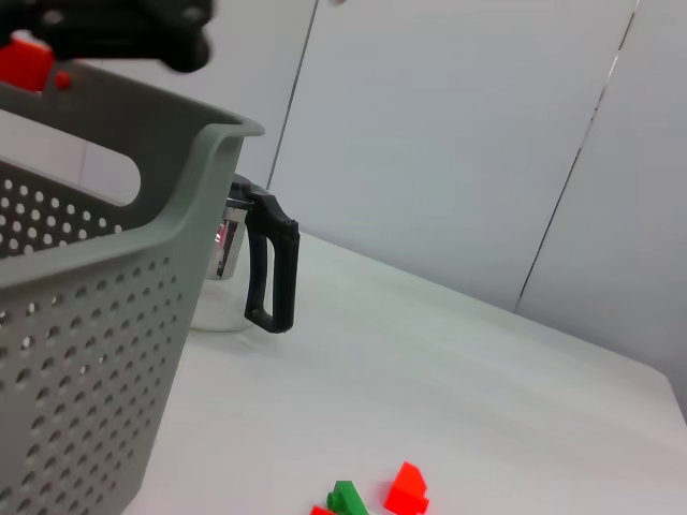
Along whichever side is longest, how long is the black handle at (265,219) (centimetres)? Return JSON.
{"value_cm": 10.7}
At what distance from the camera does the black handle at (265,219) appear (centimetres)? Return JSON.
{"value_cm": 49.9}
